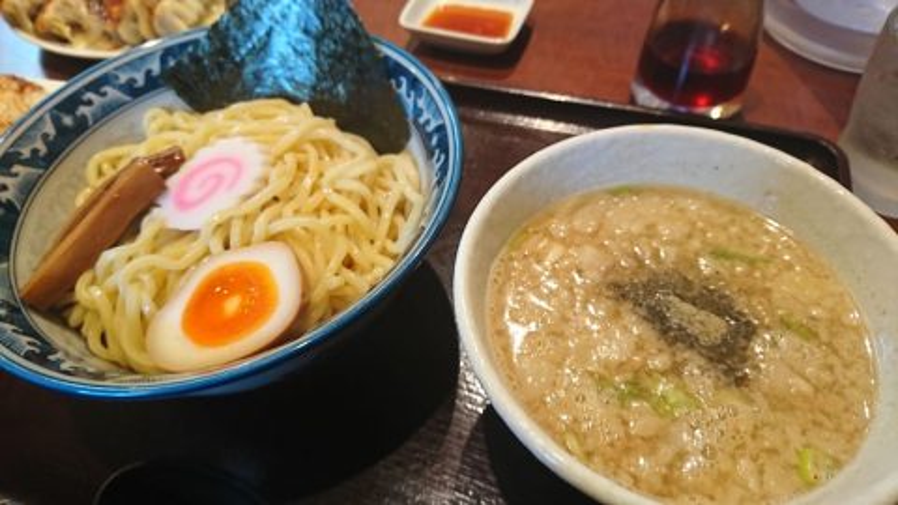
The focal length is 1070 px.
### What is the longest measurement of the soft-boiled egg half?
2.2 inches.

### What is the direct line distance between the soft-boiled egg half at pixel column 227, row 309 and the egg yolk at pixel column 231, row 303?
0.1 inches.

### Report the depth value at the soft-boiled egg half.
13.8 inches.

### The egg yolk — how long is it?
1.3 inches.

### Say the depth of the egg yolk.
13.8 inches.

